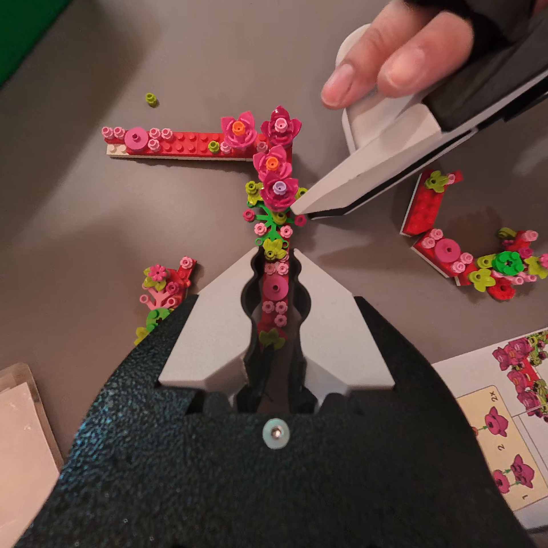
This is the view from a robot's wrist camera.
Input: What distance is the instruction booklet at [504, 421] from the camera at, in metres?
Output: ~0.149 metres.
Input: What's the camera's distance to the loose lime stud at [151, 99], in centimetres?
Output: ~16.6 centimetres.
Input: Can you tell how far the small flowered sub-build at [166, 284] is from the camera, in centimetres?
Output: ~14.2 centimetres.
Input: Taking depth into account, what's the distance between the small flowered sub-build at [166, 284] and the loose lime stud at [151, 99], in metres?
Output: ~0.137 metres.
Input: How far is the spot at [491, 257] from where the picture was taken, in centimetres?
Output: ~15.1 centimetres.
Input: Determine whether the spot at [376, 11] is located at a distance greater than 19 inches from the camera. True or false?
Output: False.
